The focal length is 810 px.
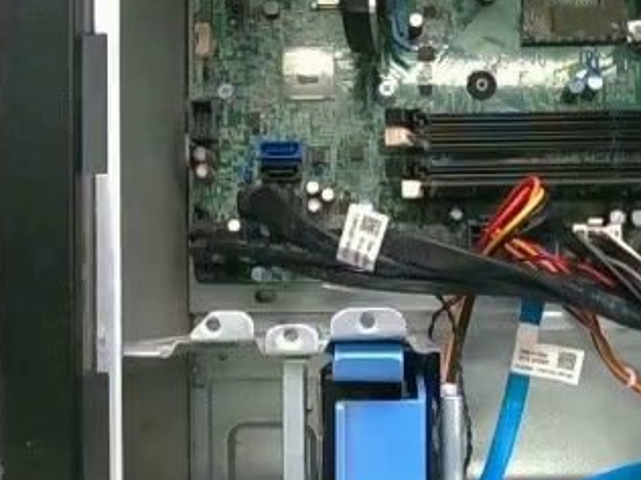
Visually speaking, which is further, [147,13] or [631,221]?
[631,221]

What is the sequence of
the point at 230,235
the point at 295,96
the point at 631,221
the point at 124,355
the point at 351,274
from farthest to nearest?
the point at 295,96 → the point at 631,221 → the point at 230,235 → the point at 351,274 → the point at 124,355

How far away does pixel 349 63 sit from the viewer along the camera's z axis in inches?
13.22

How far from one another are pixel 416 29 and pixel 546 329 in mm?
134

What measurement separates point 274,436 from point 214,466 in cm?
2.9

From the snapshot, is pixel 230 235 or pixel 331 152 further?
pixel 331 152

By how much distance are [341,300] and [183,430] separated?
0.278 feet

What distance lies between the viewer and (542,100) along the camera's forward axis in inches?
12.92

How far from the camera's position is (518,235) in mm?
262

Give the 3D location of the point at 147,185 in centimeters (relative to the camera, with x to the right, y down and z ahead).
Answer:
(-5.6, -1.8, 26.9)

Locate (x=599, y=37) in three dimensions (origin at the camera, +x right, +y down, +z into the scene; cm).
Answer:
(11.3, -8.2, 32.6)

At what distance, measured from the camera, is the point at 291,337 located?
191 millimetres

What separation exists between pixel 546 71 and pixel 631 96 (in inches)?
1.41

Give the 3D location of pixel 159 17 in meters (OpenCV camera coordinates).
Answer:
(-0.058, -0.080, 0.298)

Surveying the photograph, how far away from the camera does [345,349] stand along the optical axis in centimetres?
18.8

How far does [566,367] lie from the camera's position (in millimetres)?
278

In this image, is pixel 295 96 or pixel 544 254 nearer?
pixel 544 254

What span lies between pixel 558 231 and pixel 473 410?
0.094 meters

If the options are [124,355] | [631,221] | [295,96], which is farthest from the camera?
[295,96]

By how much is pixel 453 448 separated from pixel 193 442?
0.577 feet

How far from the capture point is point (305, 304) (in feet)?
1.118

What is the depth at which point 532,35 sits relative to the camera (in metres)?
0.329

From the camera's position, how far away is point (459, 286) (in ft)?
0.857
